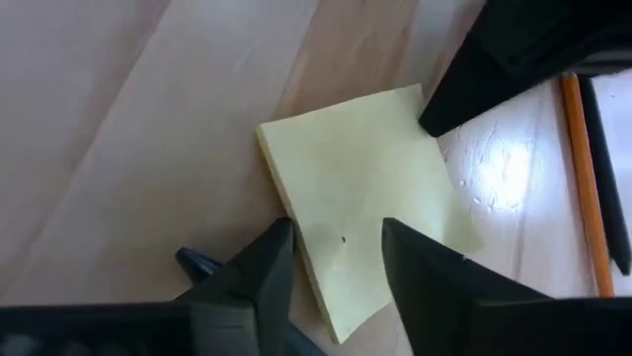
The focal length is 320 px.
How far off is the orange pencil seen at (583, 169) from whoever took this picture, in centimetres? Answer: ~18.9 centimetres
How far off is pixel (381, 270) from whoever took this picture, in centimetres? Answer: ~11.5 centimetres
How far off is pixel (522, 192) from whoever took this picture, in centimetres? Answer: ~16.7 centimetres
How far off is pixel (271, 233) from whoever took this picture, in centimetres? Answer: ~9.0 centimetres
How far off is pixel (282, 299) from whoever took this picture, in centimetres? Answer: ~8.2 centimetres
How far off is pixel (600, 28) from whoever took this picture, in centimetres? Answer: ~8.0 centimetres
